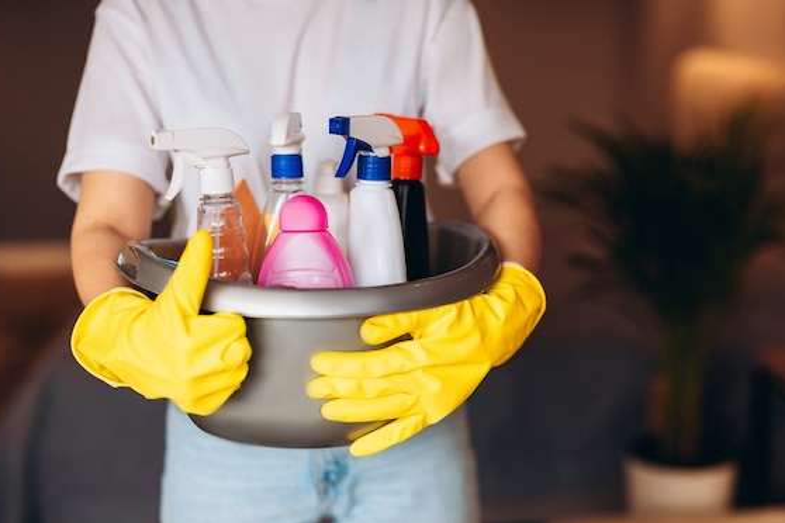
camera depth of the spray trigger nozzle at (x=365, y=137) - 4.8 ft
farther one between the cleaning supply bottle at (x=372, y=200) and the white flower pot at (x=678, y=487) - The white flower pot
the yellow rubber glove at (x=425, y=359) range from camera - 4.7 ft
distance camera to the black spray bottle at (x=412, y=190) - 5.1 ft
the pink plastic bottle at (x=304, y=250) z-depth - 4.6 ft
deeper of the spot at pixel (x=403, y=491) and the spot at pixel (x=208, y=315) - The spot at pixel (x=403, y=491)
